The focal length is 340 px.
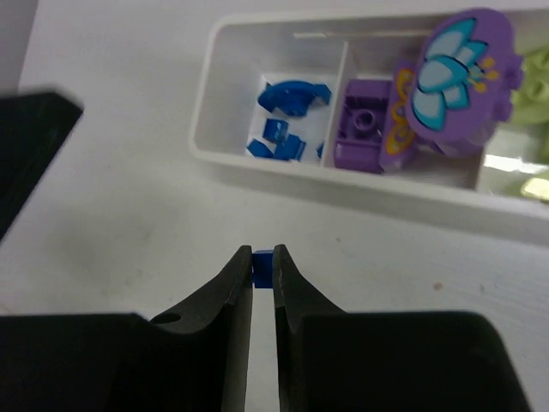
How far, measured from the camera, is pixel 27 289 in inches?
15.56

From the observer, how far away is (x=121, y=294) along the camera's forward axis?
0.330m

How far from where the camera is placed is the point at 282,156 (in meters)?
0.250

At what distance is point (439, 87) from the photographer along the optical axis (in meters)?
0.159

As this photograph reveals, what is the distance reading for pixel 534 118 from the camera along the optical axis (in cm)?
18.1

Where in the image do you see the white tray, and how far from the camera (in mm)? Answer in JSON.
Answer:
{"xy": [283, 167], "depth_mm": 197}

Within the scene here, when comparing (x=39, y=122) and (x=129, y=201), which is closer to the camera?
(x=39, y=122)

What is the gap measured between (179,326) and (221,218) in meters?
0.223

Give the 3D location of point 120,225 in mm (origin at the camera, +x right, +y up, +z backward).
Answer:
(-156, -17, -337)

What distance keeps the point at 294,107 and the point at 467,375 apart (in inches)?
9.09

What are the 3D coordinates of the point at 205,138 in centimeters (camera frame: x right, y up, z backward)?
(-4.9, 4.9, -23.6)

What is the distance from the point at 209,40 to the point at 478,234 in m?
0.215

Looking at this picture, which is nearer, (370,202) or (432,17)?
(432,17)

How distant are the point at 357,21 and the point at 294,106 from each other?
0.071m

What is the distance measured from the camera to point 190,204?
30.2 cm

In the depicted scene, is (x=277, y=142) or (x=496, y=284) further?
(x=277, y=142)

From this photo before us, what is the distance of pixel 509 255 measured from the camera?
0.656 feet

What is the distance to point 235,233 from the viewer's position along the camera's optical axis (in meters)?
0.281
